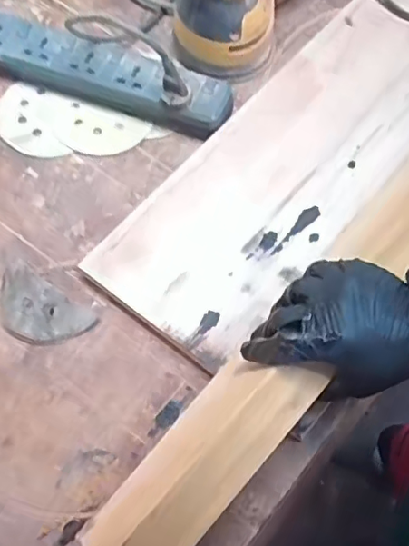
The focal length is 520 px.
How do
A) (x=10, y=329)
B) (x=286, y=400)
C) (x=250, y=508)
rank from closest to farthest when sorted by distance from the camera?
(x=286, y=400), (x=250, y=508), (x=10, y=329)

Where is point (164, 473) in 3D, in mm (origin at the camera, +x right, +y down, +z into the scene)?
(-31, 153, 386)

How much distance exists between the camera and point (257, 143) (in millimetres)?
625

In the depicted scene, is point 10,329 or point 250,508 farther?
point 10,329

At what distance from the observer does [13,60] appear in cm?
72.1

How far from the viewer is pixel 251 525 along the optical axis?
44.6 centimetres

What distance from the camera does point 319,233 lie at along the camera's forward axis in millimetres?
563

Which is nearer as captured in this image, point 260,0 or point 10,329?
point 10,329

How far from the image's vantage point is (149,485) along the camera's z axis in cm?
38.7

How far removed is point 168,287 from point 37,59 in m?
0.324

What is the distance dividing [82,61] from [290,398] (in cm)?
49.1

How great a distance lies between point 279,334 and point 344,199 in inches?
10.27

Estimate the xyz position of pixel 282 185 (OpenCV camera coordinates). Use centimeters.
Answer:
(8.9, -8.9, 60.2)

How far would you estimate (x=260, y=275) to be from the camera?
0.552m

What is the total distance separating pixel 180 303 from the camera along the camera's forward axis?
1.808 feet

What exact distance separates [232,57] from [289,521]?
998 mm

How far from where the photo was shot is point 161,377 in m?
0.529

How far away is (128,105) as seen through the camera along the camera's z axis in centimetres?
68.2

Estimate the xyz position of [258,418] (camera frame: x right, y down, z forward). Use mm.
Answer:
(42, 112, 389)

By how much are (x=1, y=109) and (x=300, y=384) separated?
0.519 metres

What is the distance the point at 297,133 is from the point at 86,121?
0.809 feet

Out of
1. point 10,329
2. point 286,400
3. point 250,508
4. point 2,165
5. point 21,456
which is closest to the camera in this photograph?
point 286,400

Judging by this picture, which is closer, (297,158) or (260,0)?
(297,158)
